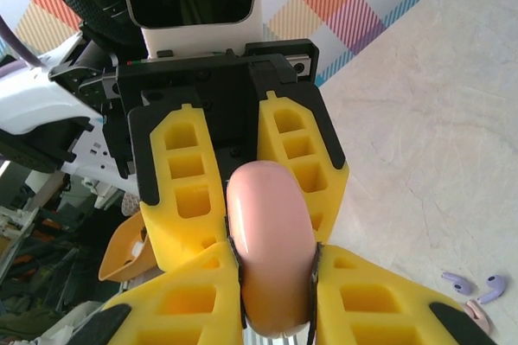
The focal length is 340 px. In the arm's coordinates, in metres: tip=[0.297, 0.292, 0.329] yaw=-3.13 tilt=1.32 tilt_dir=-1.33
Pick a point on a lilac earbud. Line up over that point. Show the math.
Lilac earbud: pixel (462, 285)
Spot straight below the gripper: (278, 267)
Error right in the picture: about -0.031 m (measured in the arm's xy plane; from this camera angle, the point appears right of the landing spot)
Error up in the picture: about 0.091 m (measured in the arm's xy plane; from this camera angle, the point appears below the landing spot)
Picture right, in the arm's axes = (cos(yaw), sin(yaw)) = (cos(-3.13), sin(-3.13)) = (-1.000, -0.012)
Picture up, in the arm's axes = (-sin(yaw), cos(yaw)) = (0.012, -1.000)
Move = error right * picture right + error up * picture up = -0.031 * (-1.000, -0.012) + 0.091 * (0.012, -1.000) = (0.032, -0.091) m
Goal = tip + move = (0.297, 0.292) + (0.032, -0.091) = (0.329, 0.201) m
Length of the move = sqrt(0.032^2 + (-0.091)^2) = 0.096 m
Lined up to begin with (within 0.02 m)? 0.096 >= 0.02, so no
